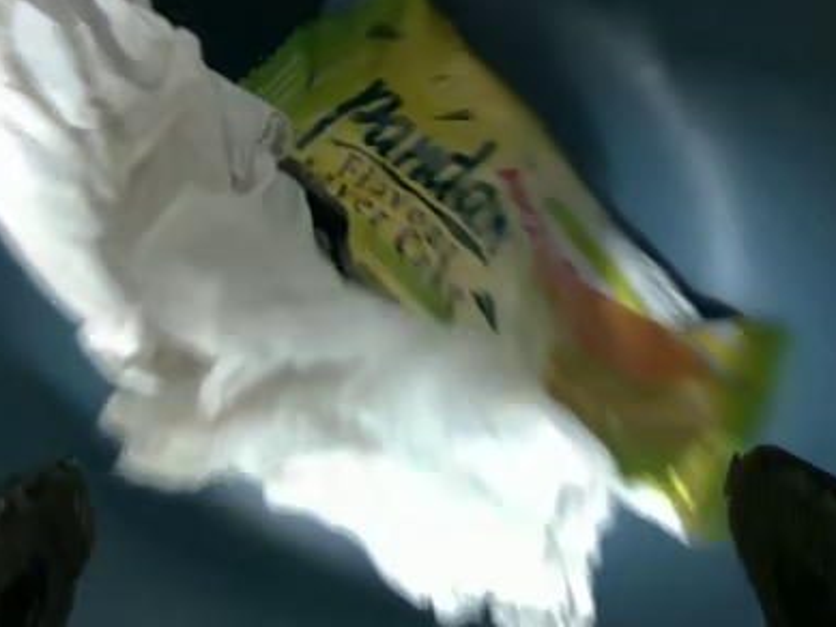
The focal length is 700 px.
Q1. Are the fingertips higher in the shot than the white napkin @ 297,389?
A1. No.

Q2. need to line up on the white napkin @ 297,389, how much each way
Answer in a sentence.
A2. 0.7 inches to the left and 0.0 inches up should do it.

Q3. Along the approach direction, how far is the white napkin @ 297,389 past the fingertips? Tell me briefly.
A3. About 0.8 inches along the axis.

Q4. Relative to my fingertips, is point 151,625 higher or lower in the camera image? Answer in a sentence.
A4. Point 151,625 is lower in the camera image.

